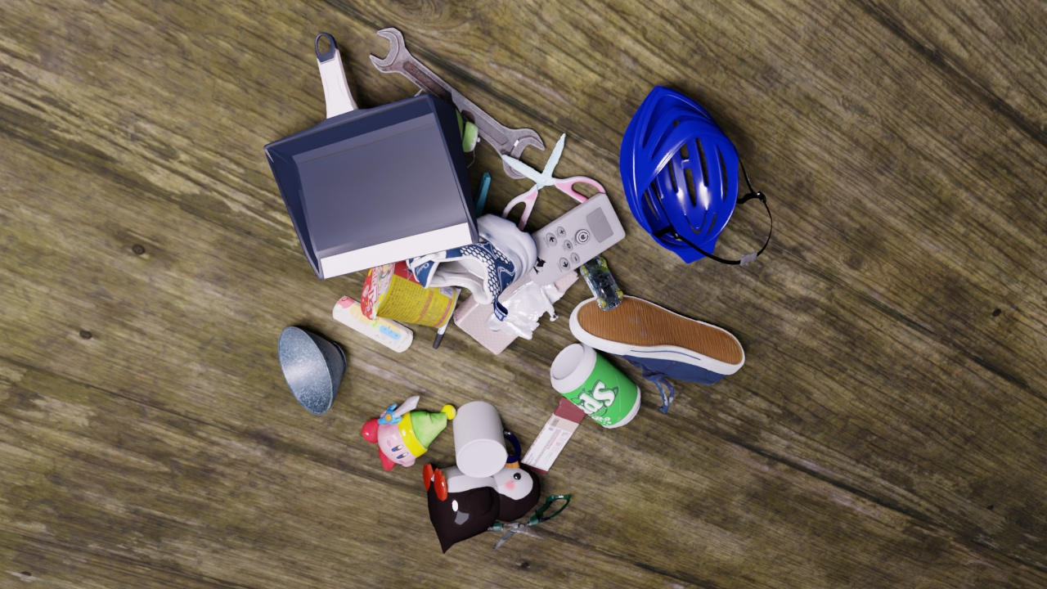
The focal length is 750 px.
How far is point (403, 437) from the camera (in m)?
1.146
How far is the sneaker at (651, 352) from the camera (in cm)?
117.5
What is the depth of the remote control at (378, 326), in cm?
111.8
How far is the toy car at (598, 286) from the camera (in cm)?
111.6
